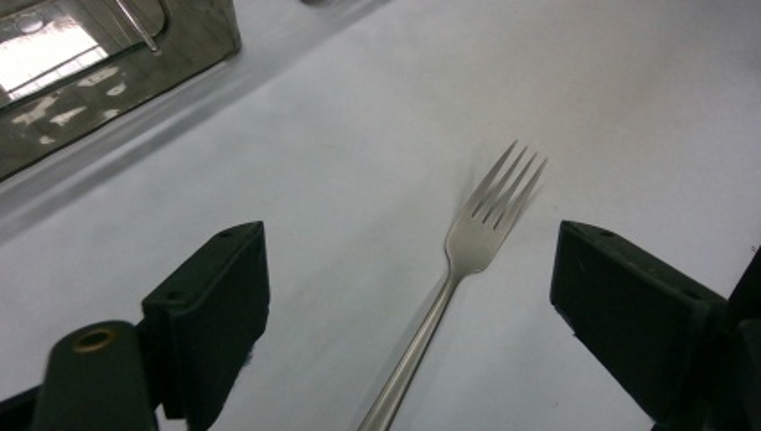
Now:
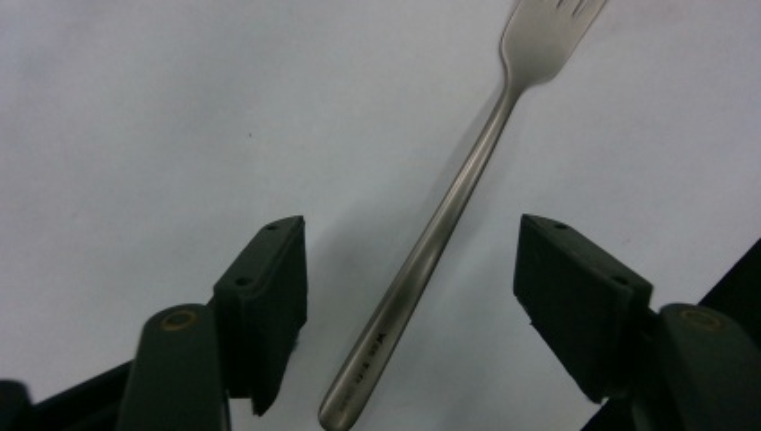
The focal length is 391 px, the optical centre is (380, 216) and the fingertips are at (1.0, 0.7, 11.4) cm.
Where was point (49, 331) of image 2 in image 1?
out of view
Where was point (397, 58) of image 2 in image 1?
[370, 249]
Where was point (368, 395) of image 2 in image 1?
out of view
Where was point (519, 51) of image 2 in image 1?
[459, 249]
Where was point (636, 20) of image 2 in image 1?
[538, 234]
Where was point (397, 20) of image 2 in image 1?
[371, 223]
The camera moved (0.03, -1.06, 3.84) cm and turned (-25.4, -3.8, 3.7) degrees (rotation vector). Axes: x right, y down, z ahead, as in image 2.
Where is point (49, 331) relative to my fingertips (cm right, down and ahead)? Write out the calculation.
Match in image 1: out of view, so can't triangulate
Depth by eye ≈ 12.5 cm
Right of the camera = (x − centre x) × depth / focal length = (49 − 380) × 12.5 / 391 = -10.6 cm
Down from the camera = (y − centre y) × depth / focal length = (331 − 216) × 12.5 / 391 = 3.7 cm
Offset = (right, down, depth) − fingertips = (-10.6, 3.7, 12.5) − (1.0, 0.7, 11.4) = (-11.6, 3.0, 1.1) cm
Is that point where the fingertips would close? no
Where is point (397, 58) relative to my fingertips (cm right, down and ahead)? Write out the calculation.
Match in image 1: (370, 249)
Lens distortion: small
With the camera's turn undone = (370, 249) rotated by (25.4, 3.8, -3.7) degrees = (393, 69)
Shift in y = 69 − 58 = 11 px
Pixels from centre = 69 − 216 = -147 px
Depth = (focal length × move down − pixels from centre × move ahead) / shift = (391 × (-1.06) − (-147) × 3.84) / 11 = (-414.46 − (-564.48)) / 11 = 150.02 / 11 = 13.6 cm
Right of the camera = (x − centre x) × depth / focal length = (397 − 380) × 13.6 / 391 = 0.6 cm
Down from the camera = (y − centre y) × depth / focal length = (58 − 216) × 13.6 / 391 = -5.5 cm
Offset = (right, down, depth) − fingertips = (0.6, -5.5, 13.6) − (1.0, 0.7, 11.4) = (-0.4, -6.2, 2.2) cm
Is that point where the fingertips would close? no
